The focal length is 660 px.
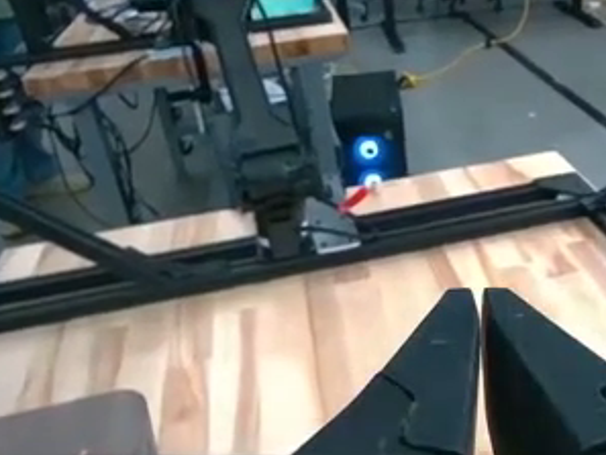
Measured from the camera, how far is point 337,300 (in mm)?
715

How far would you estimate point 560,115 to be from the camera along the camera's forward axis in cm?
309.1

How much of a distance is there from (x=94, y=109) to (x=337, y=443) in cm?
181.1

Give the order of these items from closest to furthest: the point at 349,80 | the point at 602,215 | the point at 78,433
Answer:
1. the point at 78,433
2. the point at 602,215
3. the point at 349,80

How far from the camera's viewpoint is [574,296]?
2.119 feet

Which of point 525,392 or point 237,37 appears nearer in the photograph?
point 525,392

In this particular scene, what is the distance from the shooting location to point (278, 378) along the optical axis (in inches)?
24.80

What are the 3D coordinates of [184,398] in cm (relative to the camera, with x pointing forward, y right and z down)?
(63.1, -10.2, 15.4)

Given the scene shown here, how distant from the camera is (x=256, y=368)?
0.650 metres

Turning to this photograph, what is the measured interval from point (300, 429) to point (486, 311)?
503 mm

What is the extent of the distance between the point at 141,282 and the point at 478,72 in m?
3.445

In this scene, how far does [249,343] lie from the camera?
682 millimetres

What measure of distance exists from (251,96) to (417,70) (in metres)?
3.422

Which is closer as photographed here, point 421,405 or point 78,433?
point 421,405

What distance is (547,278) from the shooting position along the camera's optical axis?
26.79 inches

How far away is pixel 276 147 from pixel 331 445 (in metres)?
0.659

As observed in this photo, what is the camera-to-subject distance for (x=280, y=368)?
2.110 feet

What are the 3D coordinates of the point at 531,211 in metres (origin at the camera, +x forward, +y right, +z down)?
(0.772, 0.276, -0.019)

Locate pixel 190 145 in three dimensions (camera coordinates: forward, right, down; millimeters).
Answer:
(3077, -478, -363)

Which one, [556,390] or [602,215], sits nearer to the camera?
[556,390]

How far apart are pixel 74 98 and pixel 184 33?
12.11 inches

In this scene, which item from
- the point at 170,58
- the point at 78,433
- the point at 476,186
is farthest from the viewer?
the point at 170,58

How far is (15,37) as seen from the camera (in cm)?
195.8
